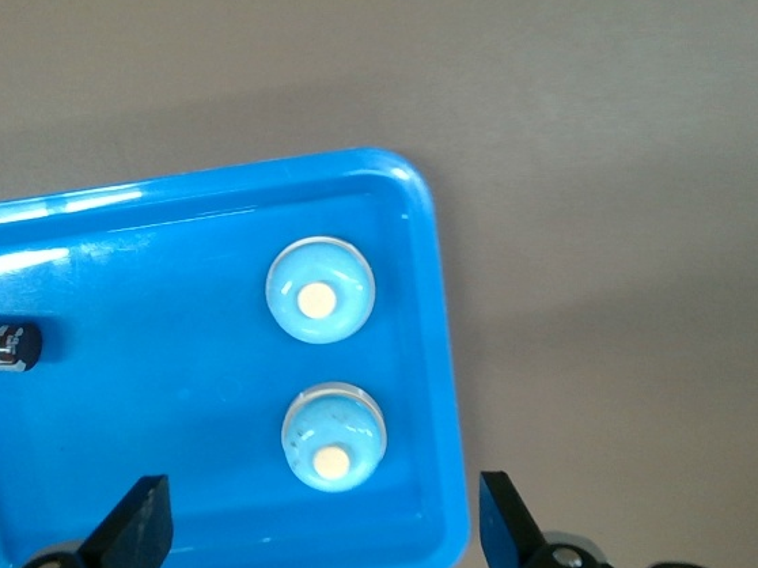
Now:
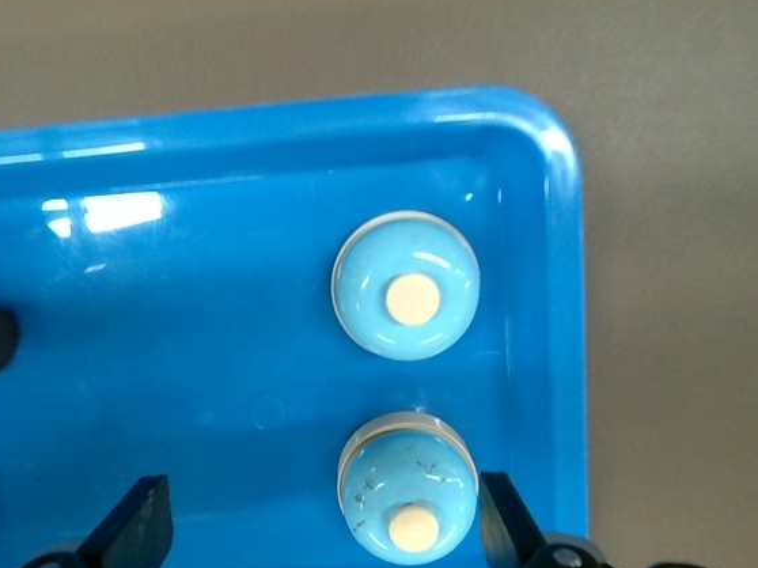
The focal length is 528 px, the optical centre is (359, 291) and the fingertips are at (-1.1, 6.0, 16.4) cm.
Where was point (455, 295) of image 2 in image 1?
[349, 295]
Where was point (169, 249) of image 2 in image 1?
[148, 273]
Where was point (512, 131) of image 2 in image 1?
[383, 177]
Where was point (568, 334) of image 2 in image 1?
[433, 317]
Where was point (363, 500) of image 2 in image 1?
[297, 445]
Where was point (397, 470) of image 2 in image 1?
[319, 422]
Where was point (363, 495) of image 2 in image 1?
[296, 442]
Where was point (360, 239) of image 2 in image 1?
[282, 259]
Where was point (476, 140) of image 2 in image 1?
[360, 184]
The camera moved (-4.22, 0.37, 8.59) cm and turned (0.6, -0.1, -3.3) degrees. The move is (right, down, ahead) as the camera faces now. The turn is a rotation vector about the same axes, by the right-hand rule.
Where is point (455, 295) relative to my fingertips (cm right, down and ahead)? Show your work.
Same point in image 1: (349, 295)
Lens distortion: small
Without the rotation = (349, 295) rotated by (-0.6, 0.1, 3.3) degrees = (350, 300)
Shift in x = 350 - 455 = -105 px
Pixels from centre = 350 - 359 = -9 px
Depth = (focal length × move right - pixels from centre × move ahead) / shift = (528 × (-4.22) - (-9) × 8.59) / (-105) = (-2228.16 - (-77.31)) / (-105) = -2150.85 / (-105) = 20.5 cm
Right of the camera = (x - centre x) × depth / focal length = (455 - 359) × 20.5 / 528 = 3.7 cm
Down from the camera = (y - centre y) × depth / focal length = (295 - 291) × 20.5 / 528 = 0.2 cm
Offset = (right, down, depth) - fingertips = (3.7, 0.2, 20.5) - (-1.1, 6.0, 16.4) = (4.8, -5.8, 4.1) cm
If I closed now, would that point be between the fingertips? no
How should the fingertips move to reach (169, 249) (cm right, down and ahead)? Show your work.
Same point in image 1: (148, 273)
Lens distortion: small
Without the rotation = (148, 273) rotated by (-0.6, 0.1, 3.3) degrees = (150, 266)
Shift in x = 150 - 169 = -19 px
Pixels from centre = 150 - 359 = -209 px
Depth = (focal length × move right - pixels from centre × move ahead) / shift = (528 × (-4.22) - (-209) × 8.59) / (-19) = (-2228.16 - (-1795.31)) / (-19) = -432.85 / (-19) = 22.8 cm
Right of the camera = (x - centre x) × depth / focal length = (169 - 359) × 22.8 / 528 = -8.2 cm
Down from the camera = (y - centre y) × depth / focal length = (249 - 291) × 22.8 / 528 = -1.8 cm
Offset = (right, down, depth) - fingertips = (-8.2, -1.8, 22.8) - (-1.1, 6.0, 16.4) = (-7.1, -7.8, 6.4) cm
If I closed now, would that point be between the fingertips? no
